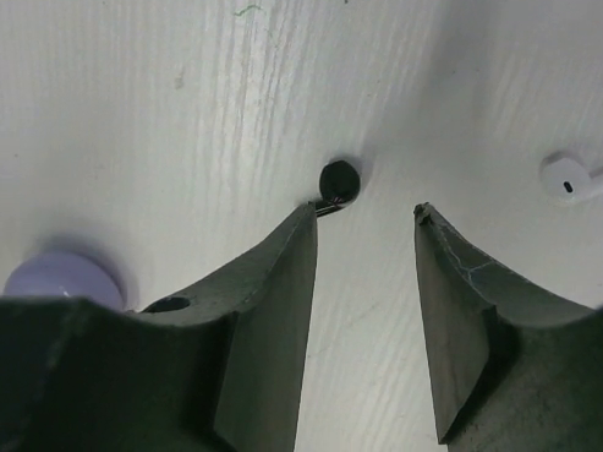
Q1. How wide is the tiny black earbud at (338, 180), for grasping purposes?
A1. It measures about 1.5 cm.

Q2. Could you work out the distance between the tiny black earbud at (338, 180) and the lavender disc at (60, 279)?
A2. Roughly 12.4 cm.

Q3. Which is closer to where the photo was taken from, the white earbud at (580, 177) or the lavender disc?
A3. It's the white earbud.

